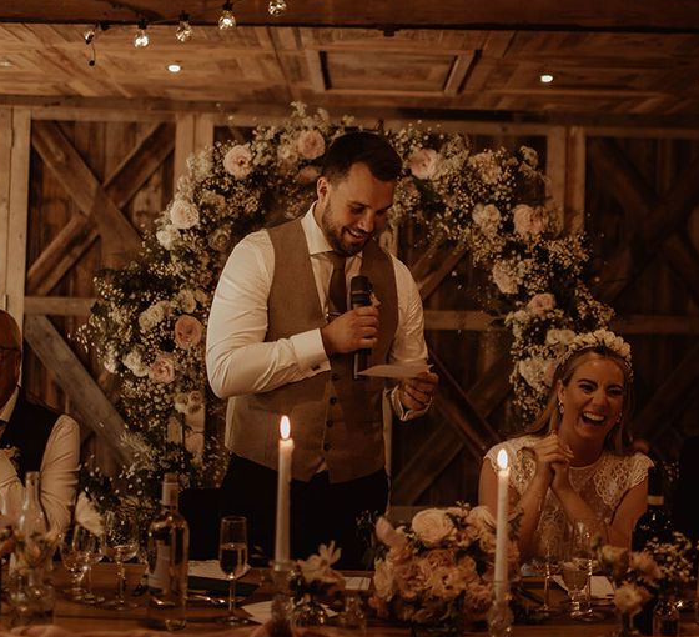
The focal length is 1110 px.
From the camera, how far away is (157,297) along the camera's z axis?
5.43m

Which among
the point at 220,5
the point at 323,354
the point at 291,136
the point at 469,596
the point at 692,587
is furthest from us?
the point at 291,136

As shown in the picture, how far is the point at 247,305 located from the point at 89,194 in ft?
9.95

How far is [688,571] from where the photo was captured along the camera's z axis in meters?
2.24

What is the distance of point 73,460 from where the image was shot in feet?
11.2

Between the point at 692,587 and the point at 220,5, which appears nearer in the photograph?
the point at 692,587

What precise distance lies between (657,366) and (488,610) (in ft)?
13.7

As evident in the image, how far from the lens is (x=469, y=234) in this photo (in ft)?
17.9

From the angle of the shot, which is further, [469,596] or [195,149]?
[195,149]

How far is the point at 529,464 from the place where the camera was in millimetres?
3352

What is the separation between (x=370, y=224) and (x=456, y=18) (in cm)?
119

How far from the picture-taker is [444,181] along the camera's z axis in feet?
17.8

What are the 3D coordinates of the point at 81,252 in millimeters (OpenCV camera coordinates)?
(-1512, -371, 6286)

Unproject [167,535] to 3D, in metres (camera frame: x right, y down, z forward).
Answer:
(-0.37, 0.44, 2.26)

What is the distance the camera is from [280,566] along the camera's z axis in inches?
79.0

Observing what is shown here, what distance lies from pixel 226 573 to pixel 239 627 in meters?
0.11

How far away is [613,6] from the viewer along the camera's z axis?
164 inches

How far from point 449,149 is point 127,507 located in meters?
3.24

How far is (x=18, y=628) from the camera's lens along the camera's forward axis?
83.3 inches

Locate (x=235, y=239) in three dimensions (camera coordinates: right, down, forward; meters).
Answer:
(-0.56, -0.39, 5.48)

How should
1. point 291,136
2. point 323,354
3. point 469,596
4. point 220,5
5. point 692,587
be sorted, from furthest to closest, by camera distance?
1. point 291,136
2. point 220,5
3. point 323,354
4. point 692,587
5. point 469,596

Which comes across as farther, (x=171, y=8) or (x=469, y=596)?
(x=171, y=8)

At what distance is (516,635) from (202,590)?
2.32 ft
